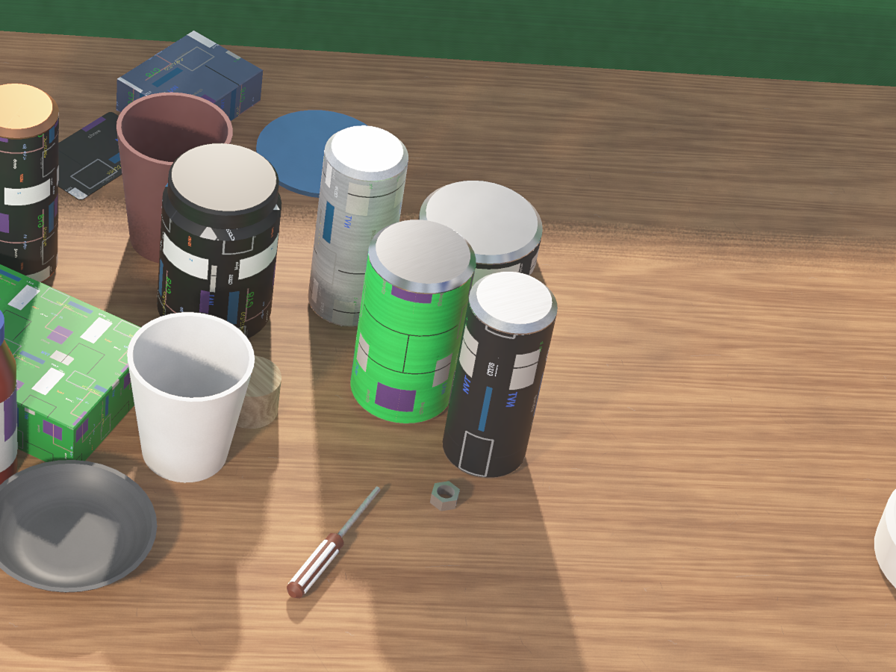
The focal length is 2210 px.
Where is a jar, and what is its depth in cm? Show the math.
Pixel: (219, 236)
Edges: (210, 314), (227, 144)
Size in pixels = √((227 - 210)² + (314 - 144)²) = 171 px
True size ≈ 10.8 cm
Depth = focal length · true size / size in pixels = 2210 · 10.8 / 171 = 139.6 cm
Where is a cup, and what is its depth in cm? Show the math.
Pixel: (189, 371)
Edges: (184, 312), (209, 476)
Size in pixels = √((209 - 184)² + (476 - 312)²) = 166 px
True size ≈ 10.1 cm
Depth = focal length · true size / size in pixels = 2210 · 10.1 / 166 = 134.5 cm
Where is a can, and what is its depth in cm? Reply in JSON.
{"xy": [353, 216], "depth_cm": 139.4}
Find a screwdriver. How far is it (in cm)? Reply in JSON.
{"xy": [324, 554], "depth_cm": 130.7}
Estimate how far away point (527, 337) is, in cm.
129.6
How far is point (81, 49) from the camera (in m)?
1.64
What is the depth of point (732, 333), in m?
1.51
